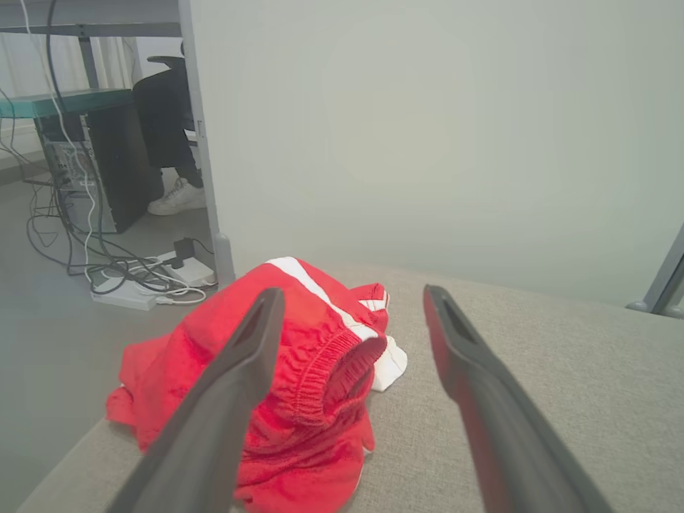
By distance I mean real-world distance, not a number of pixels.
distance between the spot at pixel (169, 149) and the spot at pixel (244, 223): 1064 mm.
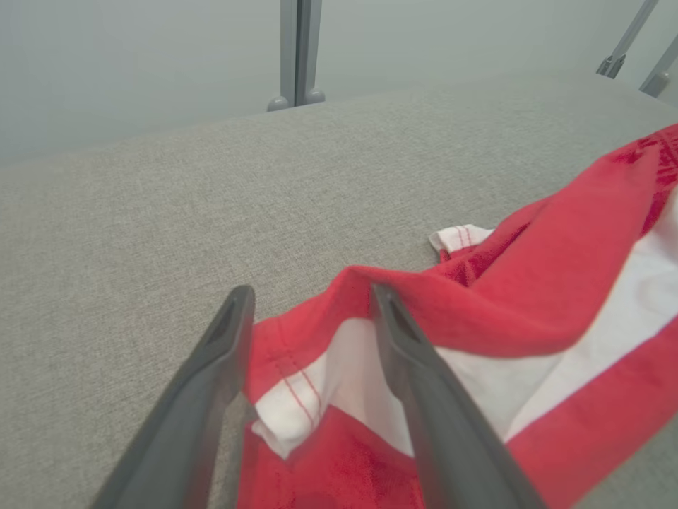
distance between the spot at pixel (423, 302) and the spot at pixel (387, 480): 69 mm.
